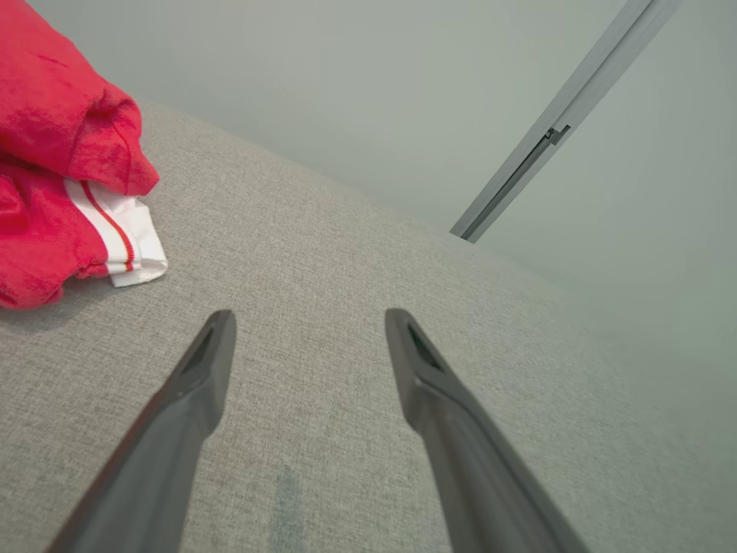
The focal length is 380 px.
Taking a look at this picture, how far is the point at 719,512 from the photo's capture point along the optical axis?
0.299 meters

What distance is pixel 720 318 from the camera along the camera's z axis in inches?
35.72

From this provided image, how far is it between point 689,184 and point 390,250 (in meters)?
0.700

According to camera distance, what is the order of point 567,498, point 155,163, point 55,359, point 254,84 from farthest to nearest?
point 254,84 > point 155,163 > point 567,498 > point 55,359

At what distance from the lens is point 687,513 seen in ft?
0.906

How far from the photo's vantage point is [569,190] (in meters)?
0.750

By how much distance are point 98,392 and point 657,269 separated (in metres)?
1.004

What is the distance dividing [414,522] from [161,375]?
0.133 m

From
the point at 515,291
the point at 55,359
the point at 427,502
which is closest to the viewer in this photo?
the point at 55,359

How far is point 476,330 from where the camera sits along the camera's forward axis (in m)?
0.302

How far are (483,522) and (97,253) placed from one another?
0.571ft

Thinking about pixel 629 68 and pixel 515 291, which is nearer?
pixel 515 291

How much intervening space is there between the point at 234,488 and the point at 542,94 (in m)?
0.707

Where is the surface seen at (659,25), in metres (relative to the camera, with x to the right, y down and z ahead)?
(0.420, -0.363, 0.585)

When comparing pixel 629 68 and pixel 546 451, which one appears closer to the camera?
pixel 546 451

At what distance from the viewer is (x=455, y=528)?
64 mm

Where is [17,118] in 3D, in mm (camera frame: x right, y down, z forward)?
(-145, -67, 137)

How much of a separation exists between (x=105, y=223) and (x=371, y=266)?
7.27 inches

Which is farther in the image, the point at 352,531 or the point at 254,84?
the point at 254,84

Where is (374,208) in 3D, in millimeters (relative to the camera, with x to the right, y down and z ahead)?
(5, -71, 404)

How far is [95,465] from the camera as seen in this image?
0.399 ft

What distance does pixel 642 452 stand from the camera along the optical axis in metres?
0.298

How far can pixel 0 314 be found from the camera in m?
0.138
